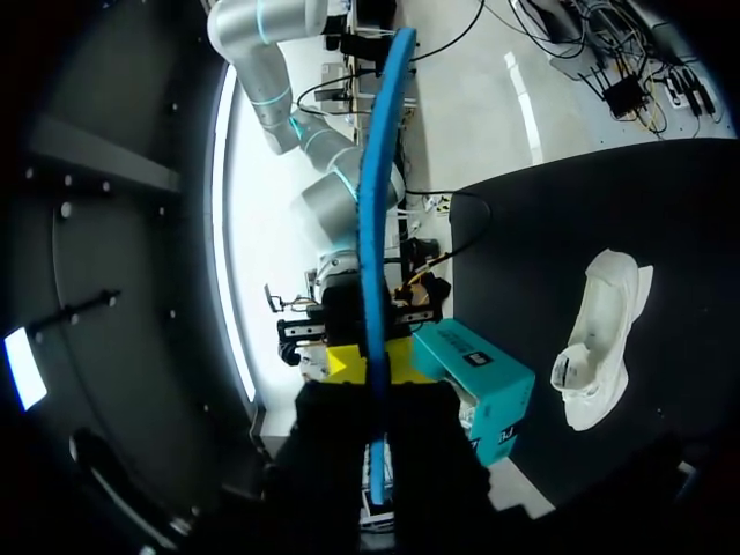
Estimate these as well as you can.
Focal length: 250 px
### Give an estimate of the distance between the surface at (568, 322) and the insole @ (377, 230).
16.8 inches.

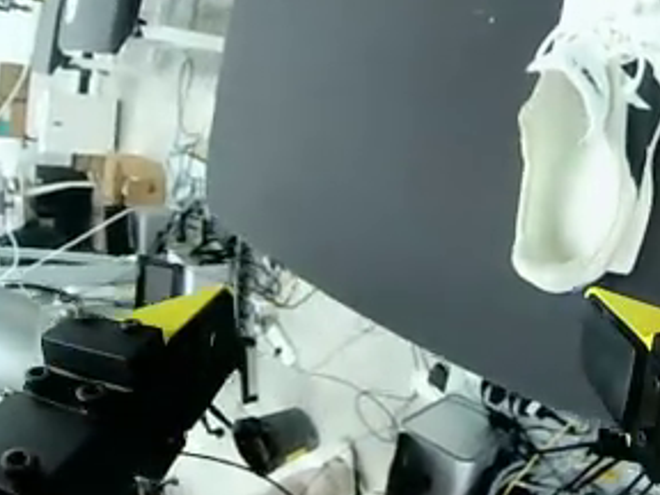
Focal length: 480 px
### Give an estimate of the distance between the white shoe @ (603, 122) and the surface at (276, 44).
20.7 inches.

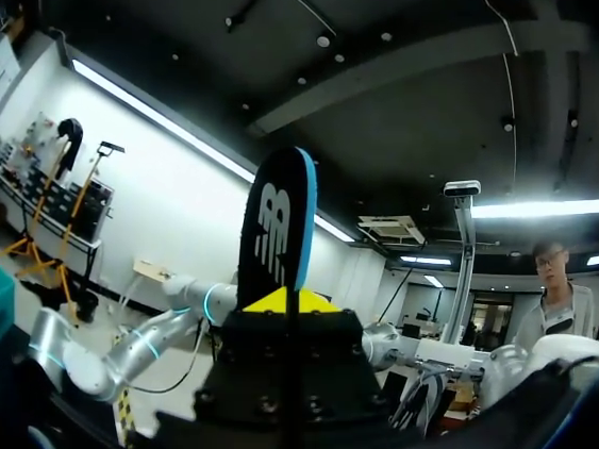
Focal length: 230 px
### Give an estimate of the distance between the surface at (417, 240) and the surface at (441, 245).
37.5 inches.

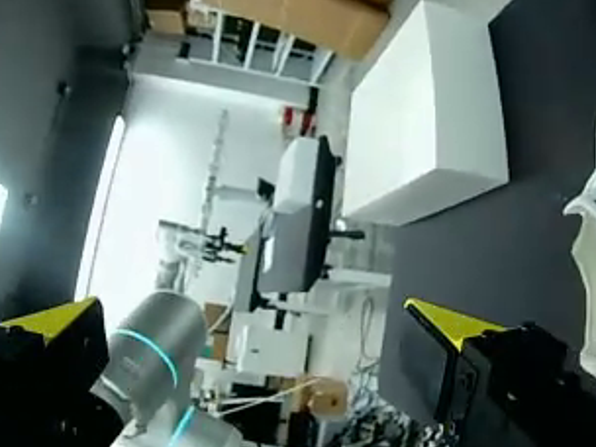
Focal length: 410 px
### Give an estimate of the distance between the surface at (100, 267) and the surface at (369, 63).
143.1 inches.

